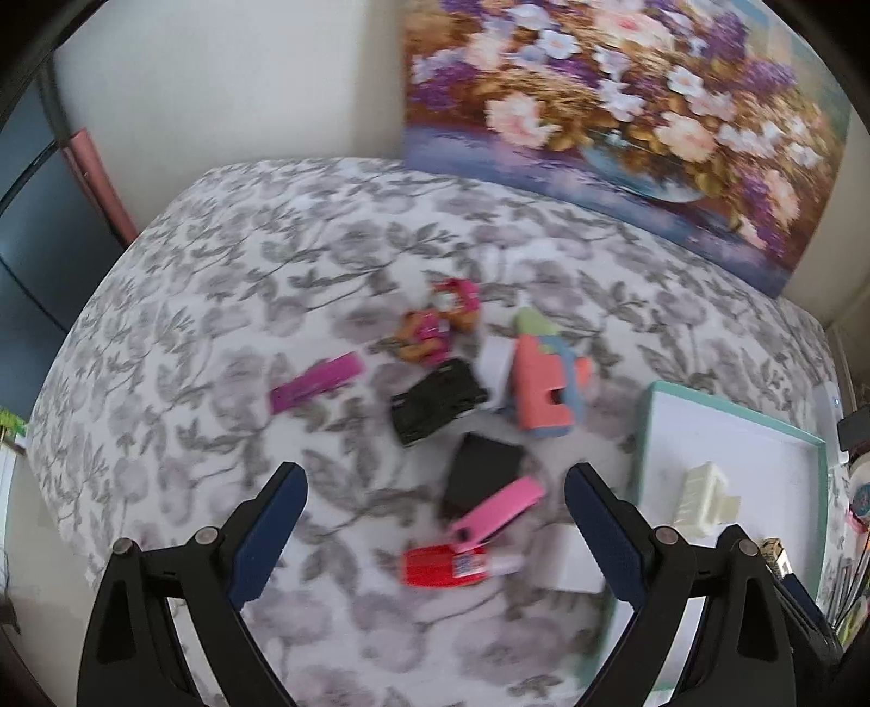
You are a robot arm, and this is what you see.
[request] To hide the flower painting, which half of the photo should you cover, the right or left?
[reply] right
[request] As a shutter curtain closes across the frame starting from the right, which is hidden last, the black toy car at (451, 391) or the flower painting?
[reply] the black toy car
